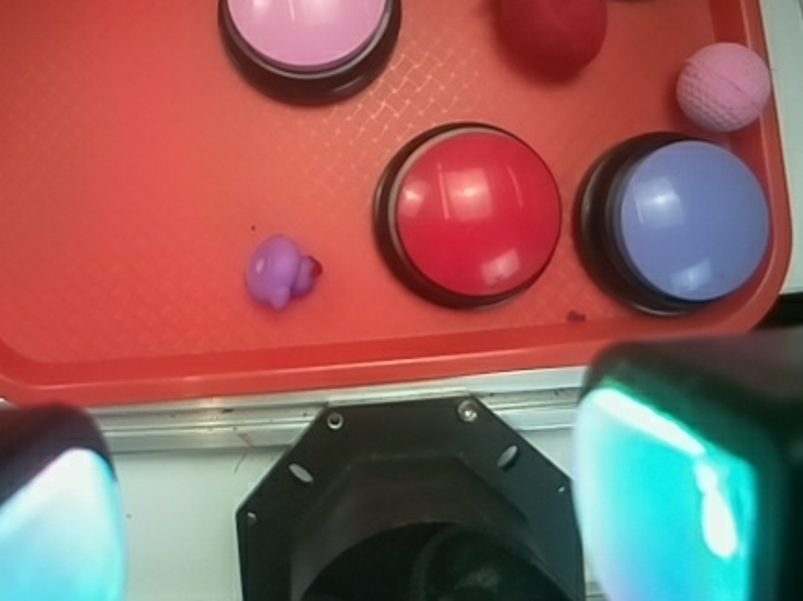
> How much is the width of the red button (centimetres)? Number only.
7.8
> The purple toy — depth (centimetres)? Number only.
26.7
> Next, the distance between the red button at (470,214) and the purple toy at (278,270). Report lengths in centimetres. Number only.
8.6
